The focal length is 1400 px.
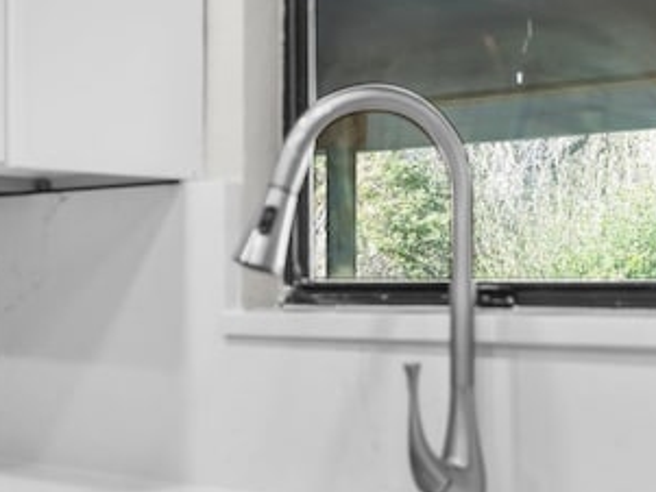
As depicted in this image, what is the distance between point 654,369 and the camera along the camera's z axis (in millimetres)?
1366

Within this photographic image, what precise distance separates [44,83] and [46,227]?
1.25 ft

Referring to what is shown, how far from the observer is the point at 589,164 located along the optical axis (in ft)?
5.30

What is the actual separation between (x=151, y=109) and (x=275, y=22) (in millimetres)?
218

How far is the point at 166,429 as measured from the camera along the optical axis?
1.88m

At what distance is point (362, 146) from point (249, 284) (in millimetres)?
239

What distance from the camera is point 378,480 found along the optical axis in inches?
63.8

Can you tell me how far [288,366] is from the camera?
1.72 meters

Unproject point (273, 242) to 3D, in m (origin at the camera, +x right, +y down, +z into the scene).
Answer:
(-0.05, 0.00, 1.28)

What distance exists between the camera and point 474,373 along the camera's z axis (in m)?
1.43

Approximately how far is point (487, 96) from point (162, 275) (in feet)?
1.65

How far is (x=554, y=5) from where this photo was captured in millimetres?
1663

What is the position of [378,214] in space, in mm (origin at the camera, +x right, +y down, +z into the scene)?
(66, -42, 1847)

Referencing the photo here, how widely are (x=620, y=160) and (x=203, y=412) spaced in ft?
2.08

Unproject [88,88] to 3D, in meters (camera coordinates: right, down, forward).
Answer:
(-0.30, -0.19, 1.77)

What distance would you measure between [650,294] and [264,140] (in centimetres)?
61

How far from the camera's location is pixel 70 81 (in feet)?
5.75

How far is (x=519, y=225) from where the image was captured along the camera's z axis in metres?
1.67

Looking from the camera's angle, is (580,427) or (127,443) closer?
(580,427)

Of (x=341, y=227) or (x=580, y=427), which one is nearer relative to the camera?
(x=580, y=427)

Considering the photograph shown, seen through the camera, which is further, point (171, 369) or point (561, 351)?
point (171, 369)
